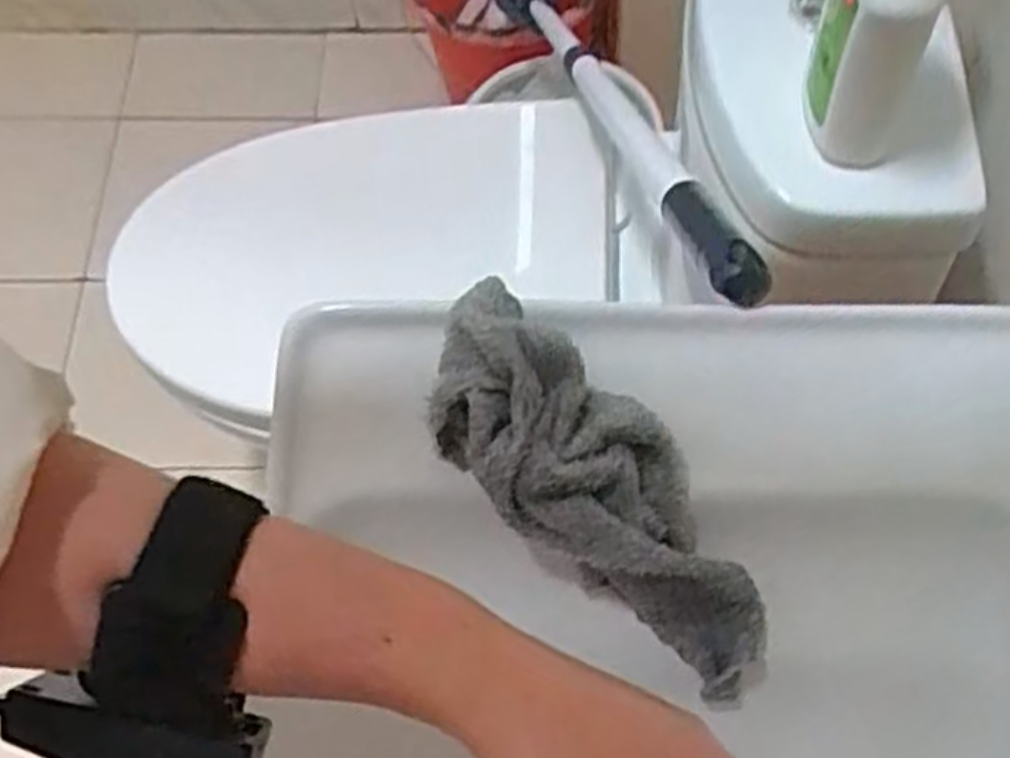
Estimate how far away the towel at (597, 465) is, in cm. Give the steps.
Opposite edges: (440, 350), (765, 638)
Actual size ~ 18.5 cm
Size in the image = sqrt((765 - 440)**2 + (638 - 350)**2) = 434 px
Focal length ~ 1000 px
Depth = focal length * actual size / size in the image = 1000 * 18.5 / 434 = 42.6 cm
